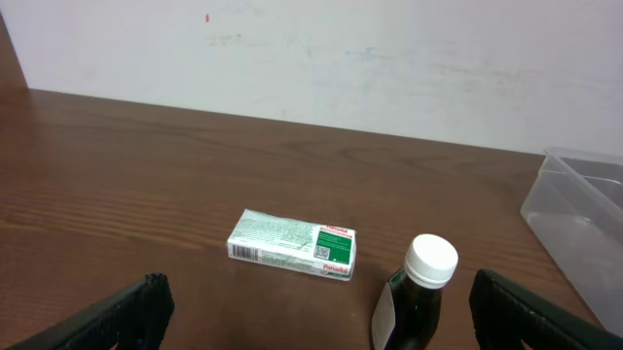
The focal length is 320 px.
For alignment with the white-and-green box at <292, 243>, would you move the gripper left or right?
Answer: Left
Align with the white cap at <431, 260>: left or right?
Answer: Right
